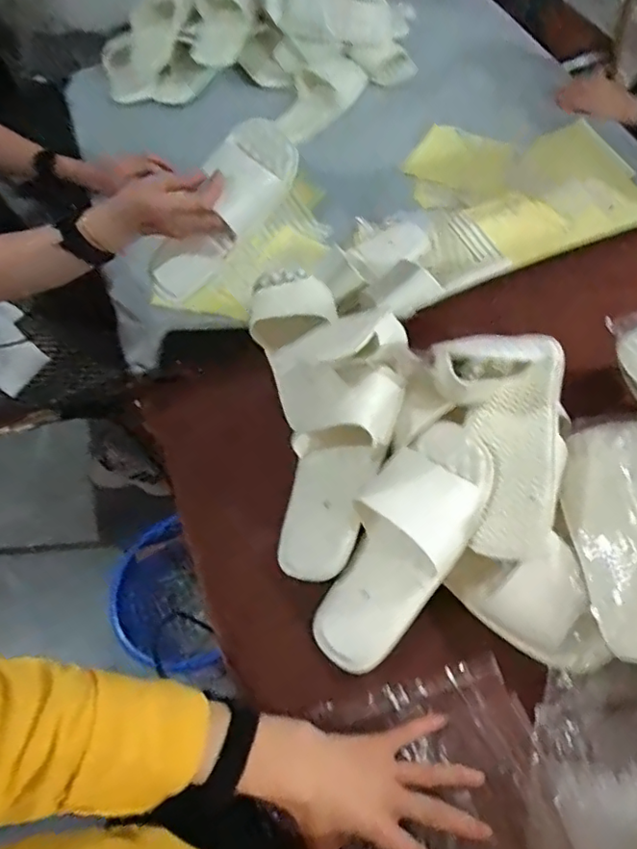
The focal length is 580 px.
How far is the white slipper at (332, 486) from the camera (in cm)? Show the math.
Opposite edges: (343, 363), (337, 575)
Physical size parallel to the image plane ≈ 22.4 cm
Size in the image = √((343 - 337)² + (575 - 363)²) = 212 px
Depth = focal length · physical size / size in the image = 580 · 22.4 / 212 = 61.3 cm
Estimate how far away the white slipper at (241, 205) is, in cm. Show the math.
Opposite edges: (294, 145), (153, 303)
Physical size parallel to the image plane ≈ 26.5 cm
Size in the image = √((294 - 153)² + (303 - 145)²) = 212 px
Depth = focal length · physical size / size in the image = 580 · 26.5 / 212 = 72.5 cm
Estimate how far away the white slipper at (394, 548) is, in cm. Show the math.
Opposite edges: (473, 439), (321, 650)
Physical size parallel to the image plane ≈ 25.4 cm
Size in the image = √((473 - 321)² + (650 - 439)²) = 260 px
Depth = focal length · physical size / size in the image = 580 · 25.4 / 260 = 56.7 cm
